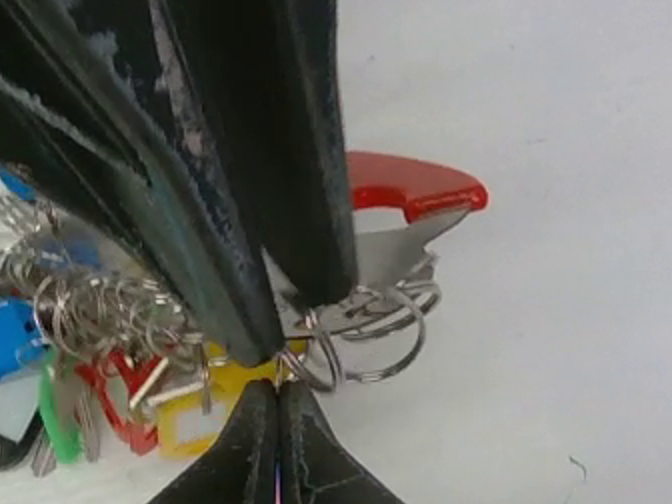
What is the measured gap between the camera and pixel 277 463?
0.347 feet

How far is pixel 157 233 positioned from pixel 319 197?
0.080 ft

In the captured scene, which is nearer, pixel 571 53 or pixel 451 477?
pixel 451 477

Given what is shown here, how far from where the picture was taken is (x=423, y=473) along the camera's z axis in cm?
26.8

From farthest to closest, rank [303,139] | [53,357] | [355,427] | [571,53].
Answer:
[571,53] > [355,427] > [53,357] > [303,139]

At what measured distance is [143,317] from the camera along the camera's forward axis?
21.8 centimetres

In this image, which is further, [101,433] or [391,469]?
[391,469]

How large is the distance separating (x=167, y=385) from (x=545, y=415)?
139 millimetres

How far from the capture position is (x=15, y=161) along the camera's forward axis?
0.119 metres

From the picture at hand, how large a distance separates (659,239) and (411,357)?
0.371 feet

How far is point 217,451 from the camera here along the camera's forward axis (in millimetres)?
103

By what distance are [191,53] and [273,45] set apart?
1.1cm

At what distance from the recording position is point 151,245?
0.393 feet

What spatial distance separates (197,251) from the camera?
0.105 m

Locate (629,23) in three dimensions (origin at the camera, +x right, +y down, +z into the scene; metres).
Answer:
(0.117, -0.091, 0.325)

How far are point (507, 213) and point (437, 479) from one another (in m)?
0.101

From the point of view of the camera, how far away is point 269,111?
0.334 feet

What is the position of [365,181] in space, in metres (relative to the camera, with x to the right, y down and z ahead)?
(0.007, -0.017, 0.193)

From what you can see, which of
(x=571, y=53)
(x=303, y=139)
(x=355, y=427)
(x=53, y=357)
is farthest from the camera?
(x=571, y=53)

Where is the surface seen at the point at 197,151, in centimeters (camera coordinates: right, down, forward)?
(-1.7, -1.2, 9.3)

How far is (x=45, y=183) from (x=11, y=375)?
0.140m

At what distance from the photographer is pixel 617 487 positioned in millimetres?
286

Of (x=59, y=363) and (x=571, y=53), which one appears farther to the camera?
(x=571, y=53)
